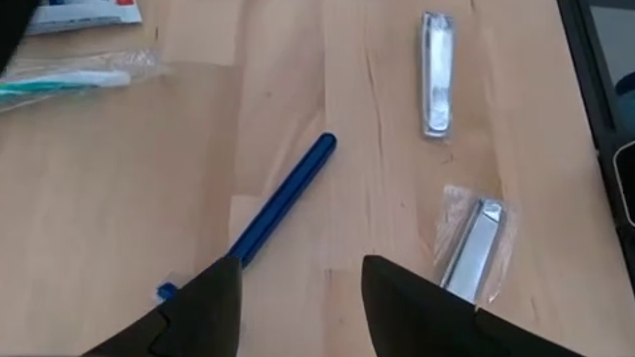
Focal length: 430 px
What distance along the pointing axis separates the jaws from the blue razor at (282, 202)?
Approx. 95 mm
